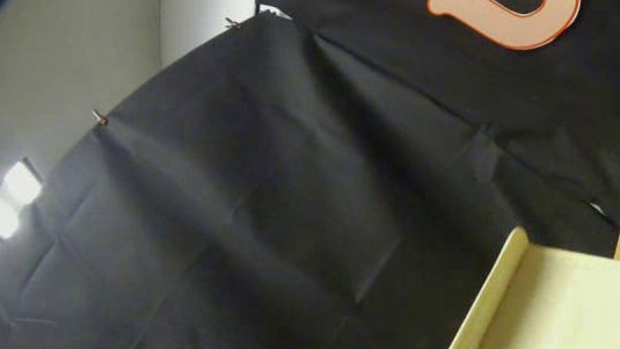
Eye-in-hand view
The distance between the lens and the point at (224, 313) is 687 millimeters.
The distance of the point at (224, 313) from the point at (236, 60) is about 788 millimeters.
From the point at (247, 125) to the point at (374, 126) it is 342 millimeters.
The point at (247, 125) is at a depth of 964 millimeters.
The camera depth at the point at (271, 42) is 1162 millimeters.
The depth of the point at (381, 228) is 832 millimeters.
